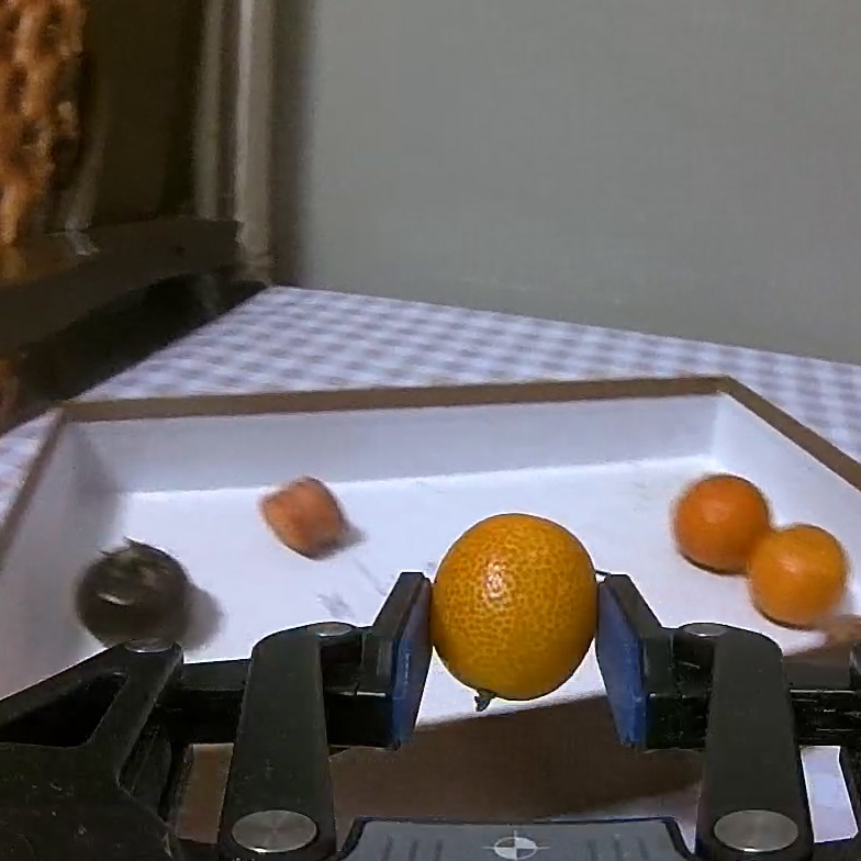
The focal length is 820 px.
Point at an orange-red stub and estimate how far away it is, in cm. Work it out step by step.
Location: (303, 514)
Opposite edges: (288, 485), (322, 553)
Apparent span = sqrt((322 - 288)**2 + (553 - 485)**2) = 76 px
Physical span ~ 3.0 cm
Distance from the camera = focal length * physical span / apparent span = 820 * 3.0 / 76 = 32.4 cm
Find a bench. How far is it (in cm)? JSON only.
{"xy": [142, 41], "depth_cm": 58.2}
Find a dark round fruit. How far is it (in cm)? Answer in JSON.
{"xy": [135, 594], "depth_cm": 23.8}
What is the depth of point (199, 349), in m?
0.55
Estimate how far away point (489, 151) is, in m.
0.68
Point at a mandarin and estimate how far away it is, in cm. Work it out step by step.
Location: (514, 605)
Opposite edges: (514, 514), (514, 701)
Apparent span = 701 - 514 = 187 px
Physical span ~ 3.5 cm
Distance from the camera = focal length * physical span / apparent span = 820 * 3.5 / 187 = 15.3 cm
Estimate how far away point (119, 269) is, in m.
0.54
